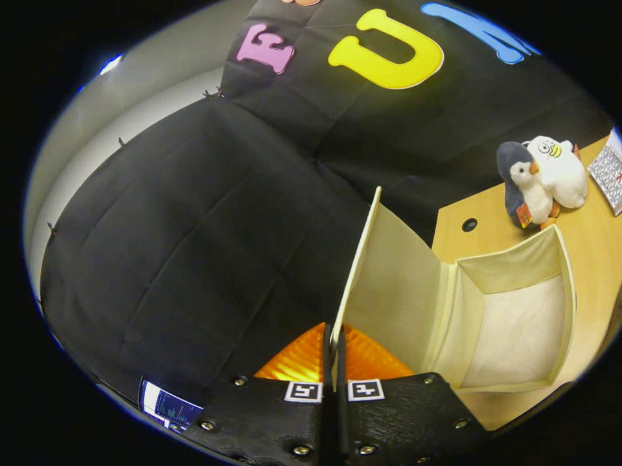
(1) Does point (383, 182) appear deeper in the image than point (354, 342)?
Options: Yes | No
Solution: Yes
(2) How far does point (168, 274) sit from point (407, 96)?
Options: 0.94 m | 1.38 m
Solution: 0.94 m
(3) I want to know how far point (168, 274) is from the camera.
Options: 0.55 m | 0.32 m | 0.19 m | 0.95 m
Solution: 0.55 m
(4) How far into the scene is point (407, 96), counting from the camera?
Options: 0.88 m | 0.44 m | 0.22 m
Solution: 0.44 m
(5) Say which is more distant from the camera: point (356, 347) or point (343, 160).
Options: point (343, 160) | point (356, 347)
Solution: point (343, 160)
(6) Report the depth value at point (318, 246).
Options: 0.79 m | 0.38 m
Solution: 0.79 m
